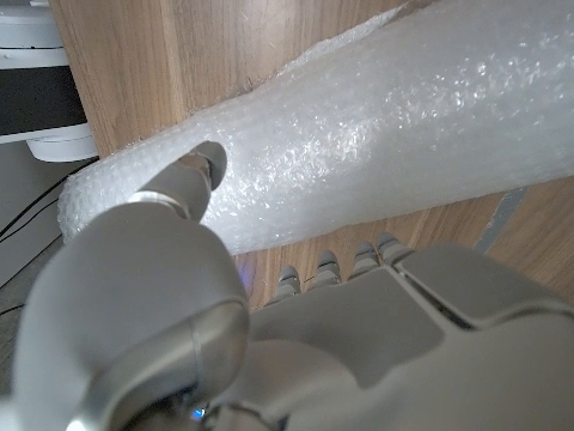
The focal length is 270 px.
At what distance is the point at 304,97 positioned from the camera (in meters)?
0.172

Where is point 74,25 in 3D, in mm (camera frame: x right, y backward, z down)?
(-198, -245, -162)

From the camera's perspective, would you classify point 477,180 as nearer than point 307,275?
Yes

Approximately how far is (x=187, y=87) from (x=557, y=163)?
0.287 m

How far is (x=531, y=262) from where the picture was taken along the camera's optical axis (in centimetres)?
32.9

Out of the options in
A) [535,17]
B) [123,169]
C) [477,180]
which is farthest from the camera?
[123,169]

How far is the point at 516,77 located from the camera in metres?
0.135

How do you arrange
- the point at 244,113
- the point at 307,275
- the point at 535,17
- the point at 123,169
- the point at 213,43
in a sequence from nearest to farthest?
1. the point at 535,17
2. the point at 244,113
3. the point at 123,169
4. the point at 213,43
5. the point at 307,275

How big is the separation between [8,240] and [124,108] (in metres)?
1.184

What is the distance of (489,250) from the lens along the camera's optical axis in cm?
32.7

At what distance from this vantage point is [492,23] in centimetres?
13.9

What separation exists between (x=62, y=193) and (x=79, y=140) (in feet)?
1.182

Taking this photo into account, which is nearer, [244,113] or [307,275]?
[244,113]

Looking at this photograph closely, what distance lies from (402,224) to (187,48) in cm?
28.3

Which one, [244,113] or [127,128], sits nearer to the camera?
[244,113]

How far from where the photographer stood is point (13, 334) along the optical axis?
0.860 m

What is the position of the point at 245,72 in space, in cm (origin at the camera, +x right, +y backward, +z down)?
(-3.9, -25.2, -12.3)

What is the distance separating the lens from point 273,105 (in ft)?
0.587

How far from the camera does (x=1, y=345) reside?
828 mm

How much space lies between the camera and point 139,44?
249 mm

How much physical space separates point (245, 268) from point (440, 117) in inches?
12.24

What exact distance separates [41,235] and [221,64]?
4.481ft

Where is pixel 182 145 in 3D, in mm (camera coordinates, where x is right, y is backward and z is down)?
(-78, -196, -48)
